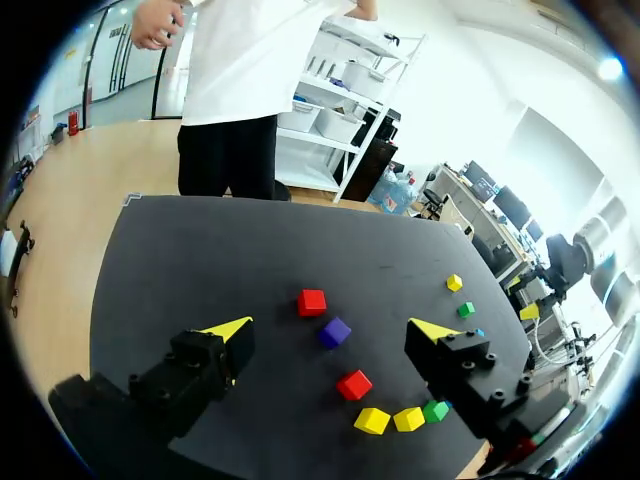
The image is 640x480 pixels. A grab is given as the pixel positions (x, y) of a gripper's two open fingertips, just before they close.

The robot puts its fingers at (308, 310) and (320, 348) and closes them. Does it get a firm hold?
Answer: No

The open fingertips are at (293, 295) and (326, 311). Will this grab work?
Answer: Yes

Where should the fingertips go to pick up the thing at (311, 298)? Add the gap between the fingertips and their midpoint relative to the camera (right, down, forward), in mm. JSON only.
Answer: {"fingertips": [[304, 289], [314, 324]], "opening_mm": 59, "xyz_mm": [-30, 91, 299]}

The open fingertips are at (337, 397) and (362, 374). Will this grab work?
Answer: Yes

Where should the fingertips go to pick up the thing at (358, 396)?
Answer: [[334, 398], [363, 371]]

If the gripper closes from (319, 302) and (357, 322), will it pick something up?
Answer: No

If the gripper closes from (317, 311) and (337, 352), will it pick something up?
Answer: No

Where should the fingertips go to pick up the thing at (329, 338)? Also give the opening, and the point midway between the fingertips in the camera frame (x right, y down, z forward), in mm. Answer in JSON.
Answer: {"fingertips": [[317, 322], [344, 347]], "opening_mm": 53, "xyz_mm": [2, 129, 280]}

